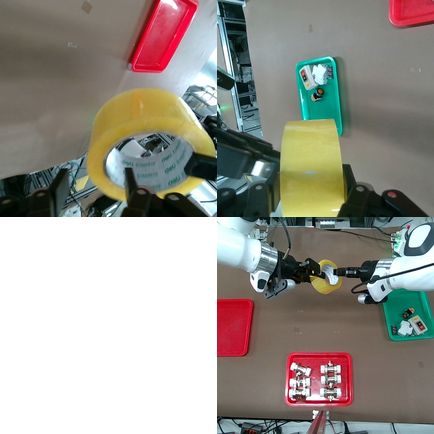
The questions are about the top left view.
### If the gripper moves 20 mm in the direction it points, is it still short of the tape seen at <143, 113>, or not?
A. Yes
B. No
A.

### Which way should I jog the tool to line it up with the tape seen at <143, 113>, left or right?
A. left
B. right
B.

